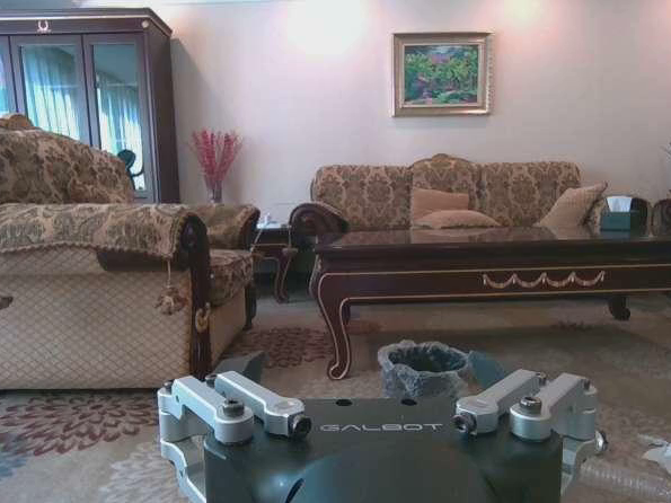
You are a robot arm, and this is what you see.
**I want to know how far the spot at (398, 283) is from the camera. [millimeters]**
1642 millimeters

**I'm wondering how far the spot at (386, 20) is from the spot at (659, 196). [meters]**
2.676 meters

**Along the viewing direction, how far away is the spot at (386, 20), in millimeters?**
3612 millimeters

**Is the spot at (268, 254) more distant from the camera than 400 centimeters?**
Nope

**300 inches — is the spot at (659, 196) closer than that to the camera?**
Yep

